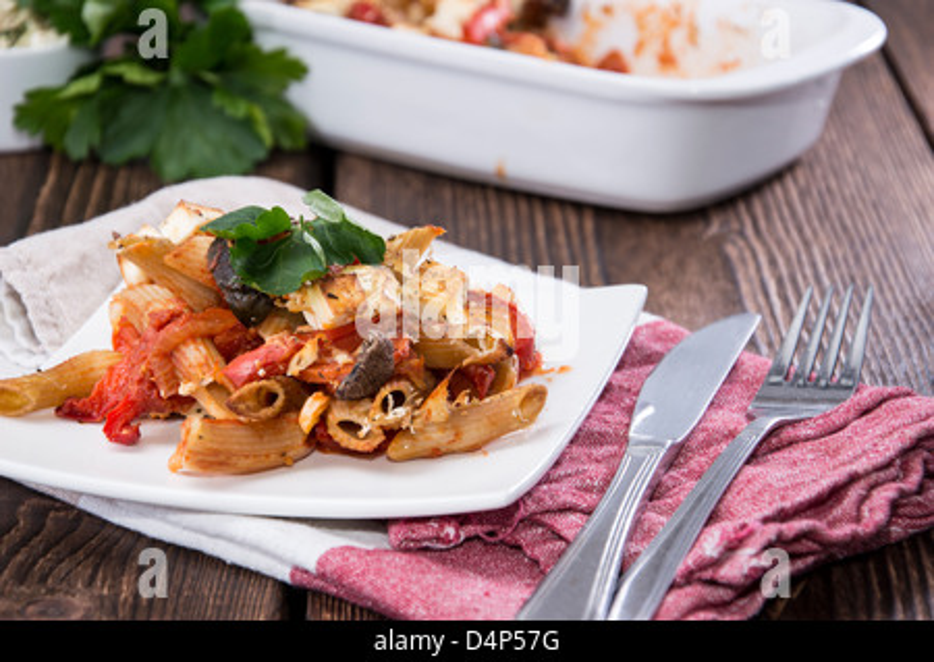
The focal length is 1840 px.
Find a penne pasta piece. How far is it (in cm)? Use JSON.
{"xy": [470, 424], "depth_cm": 51.9}
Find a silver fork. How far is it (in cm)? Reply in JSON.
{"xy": [766, 416], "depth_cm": 55.3}
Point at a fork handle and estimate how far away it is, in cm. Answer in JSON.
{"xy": [683, 530], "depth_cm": 49.8}
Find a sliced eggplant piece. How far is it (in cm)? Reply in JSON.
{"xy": [235, 287], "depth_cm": 52.8}
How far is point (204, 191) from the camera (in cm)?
67.4
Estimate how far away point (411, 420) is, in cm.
51.5
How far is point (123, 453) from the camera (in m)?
0.517
